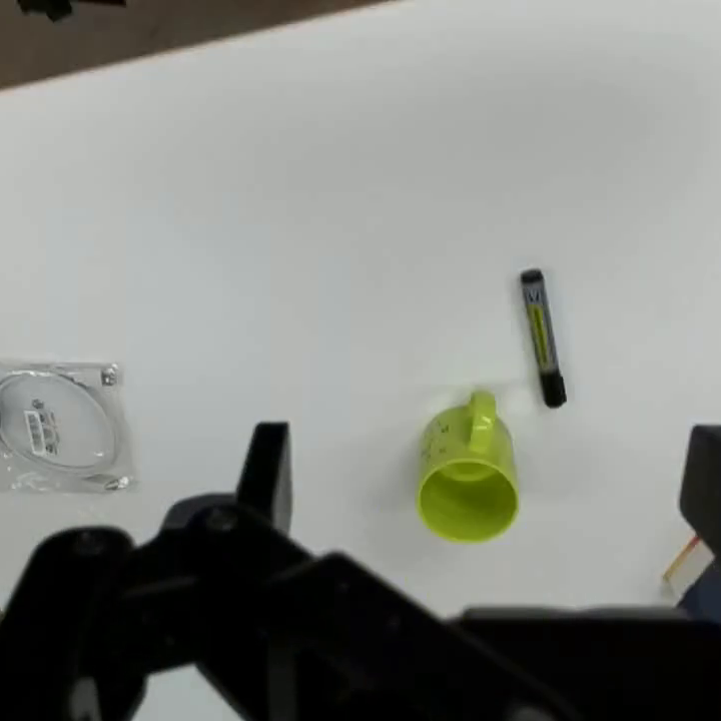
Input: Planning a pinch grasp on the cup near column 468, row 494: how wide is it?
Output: 7.8 centimetres
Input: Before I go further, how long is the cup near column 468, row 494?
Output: 12.5 centimetres
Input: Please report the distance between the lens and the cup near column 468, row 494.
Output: 68.8 centimetres
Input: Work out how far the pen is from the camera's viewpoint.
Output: 60.6 centimetres
